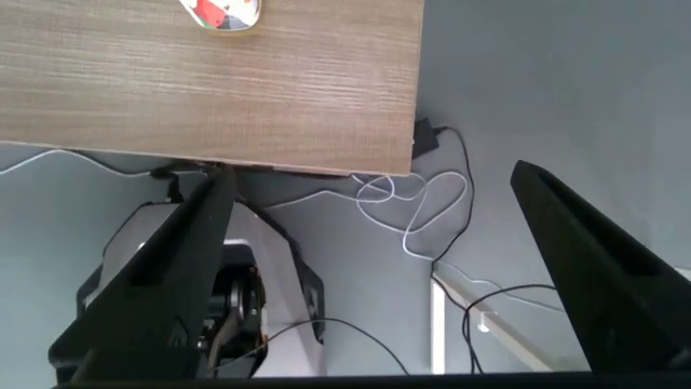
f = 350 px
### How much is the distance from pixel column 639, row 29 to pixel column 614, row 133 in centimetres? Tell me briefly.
Close to 35.4 cm.

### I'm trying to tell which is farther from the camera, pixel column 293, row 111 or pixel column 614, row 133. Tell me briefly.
Looks like pixel column 614, row 133.

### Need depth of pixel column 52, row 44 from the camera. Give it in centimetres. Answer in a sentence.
I'd say 32.4 cm.

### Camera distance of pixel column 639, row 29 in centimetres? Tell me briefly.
Roughly 116.0 cm from the viewpoint.

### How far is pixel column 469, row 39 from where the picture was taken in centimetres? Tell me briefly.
Around 113.1 cm.

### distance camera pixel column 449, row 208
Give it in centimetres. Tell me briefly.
Depth: 111.4 cm.

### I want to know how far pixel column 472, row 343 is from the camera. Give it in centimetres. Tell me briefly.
Roughly 112.0 cm from the viewpoint.

